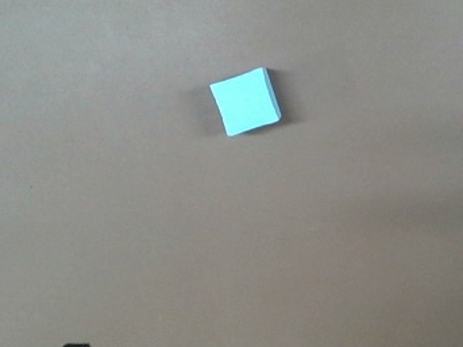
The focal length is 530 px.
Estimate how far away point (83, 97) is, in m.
0.627
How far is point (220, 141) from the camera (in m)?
0.632
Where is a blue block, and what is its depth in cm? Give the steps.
Location: (246, 101)
Endpoints: (220, 110), (273, 92)
Span in the image = √((273 − 220)² + (110 − 92)²) = 56 px
Actual span ≈ 6.0 cm
Distance from the camera = focal length × actual span / span in the image = 530 × 6.0 / 56 = 56.8 cm
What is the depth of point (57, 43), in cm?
61.5
